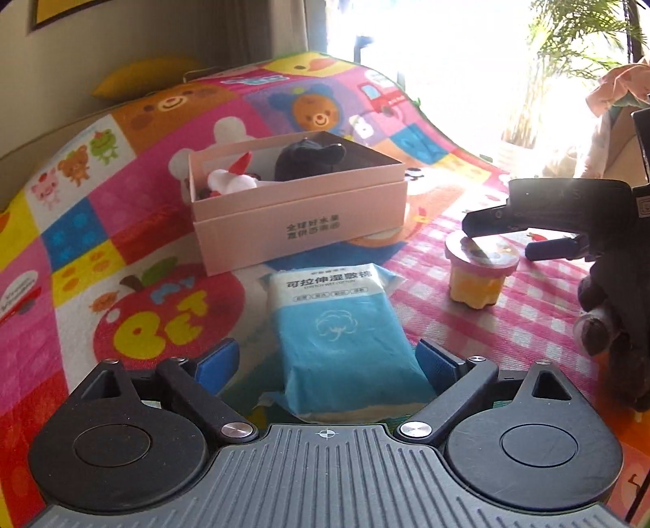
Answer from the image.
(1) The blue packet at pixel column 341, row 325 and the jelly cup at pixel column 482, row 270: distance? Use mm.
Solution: 105
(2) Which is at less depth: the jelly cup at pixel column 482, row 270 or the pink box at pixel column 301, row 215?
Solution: jelly cup
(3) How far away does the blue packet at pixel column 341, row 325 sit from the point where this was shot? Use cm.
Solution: 12.8
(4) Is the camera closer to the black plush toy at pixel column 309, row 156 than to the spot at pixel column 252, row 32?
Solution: Yes.
